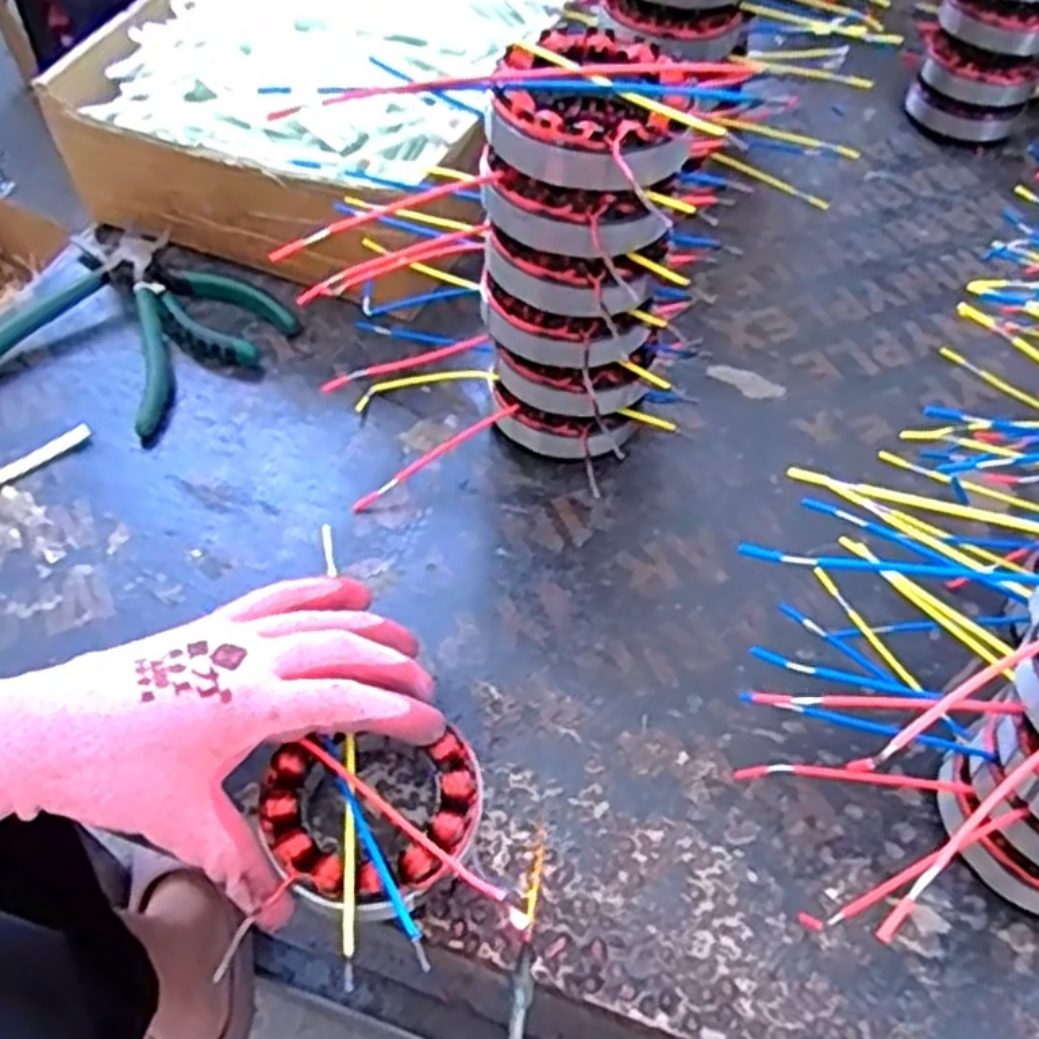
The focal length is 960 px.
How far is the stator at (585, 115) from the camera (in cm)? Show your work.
Endpoints: (485, 138), (690, 138)
Real size ≈ 8.5 cm
Size in the image = 690 - 485 = 205 px
Distance from the camera = focal length × real size / size in the image = 960 × 8.5 / 205 = 39.8 cm
